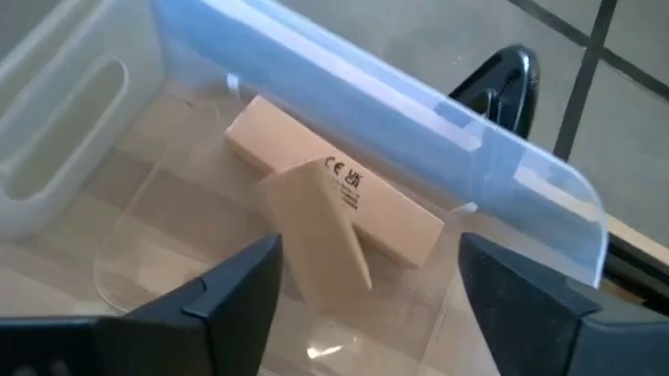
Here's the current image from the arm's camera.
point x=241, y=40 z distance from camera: 16.1 centimeters
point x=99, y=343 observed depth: 3.6 centimeters
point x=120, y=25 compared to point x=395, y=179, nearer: point x=120, y=25
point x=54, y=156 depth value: 17.6 centimeters
